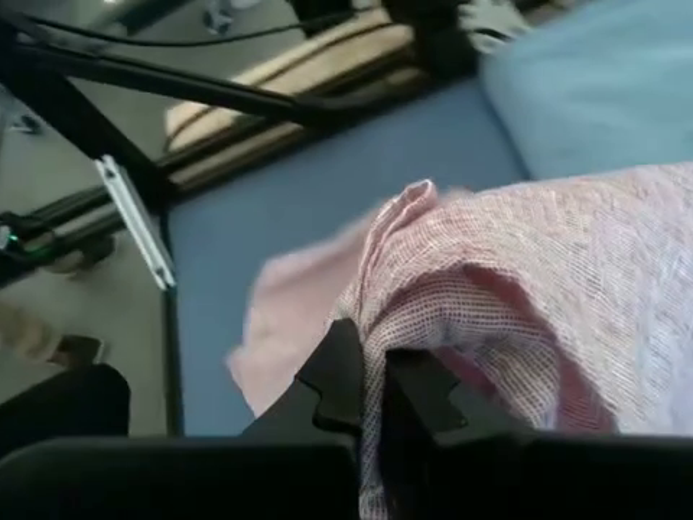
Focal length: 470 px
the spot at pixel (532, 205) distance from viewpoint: 0.12 m
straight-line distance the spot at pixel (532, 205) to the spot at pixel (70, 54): 0.43 m
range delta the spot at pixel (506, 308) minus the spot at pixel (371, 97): -0.45 m
